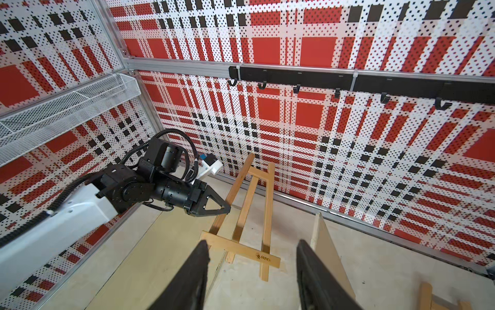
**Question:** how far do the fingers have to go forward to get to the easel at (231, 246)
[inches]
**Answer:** about 6.2 in

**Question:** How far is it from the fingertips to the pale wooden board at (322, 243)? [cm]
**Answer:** about 22.7 cm

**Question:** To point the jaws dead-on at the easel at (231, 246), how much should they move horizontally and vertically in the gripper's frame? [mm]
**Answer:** 36 mm left and 205 mm down

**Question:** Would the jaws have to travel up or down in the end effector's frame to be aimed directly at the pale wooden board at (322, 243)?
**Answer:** down

